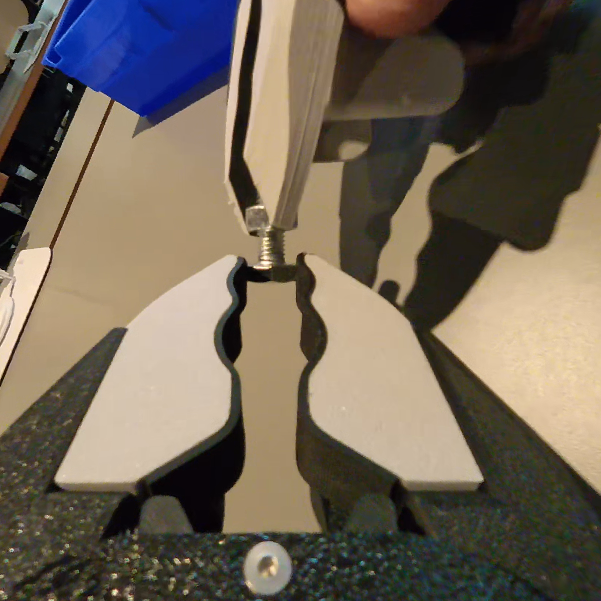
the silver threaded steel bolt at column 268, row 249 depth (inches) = 5
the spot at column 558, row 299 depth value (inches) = 5
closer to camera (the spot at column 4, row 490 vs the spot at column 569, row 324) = spot at column 4, row 490
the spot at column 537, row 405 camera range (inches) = 5
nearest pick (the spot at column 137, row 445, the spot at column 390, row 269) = spot at column 137, row 445
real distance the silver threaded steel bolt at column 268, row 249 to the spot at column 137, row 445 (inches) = 3
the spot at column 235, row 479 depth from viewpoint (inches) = 3
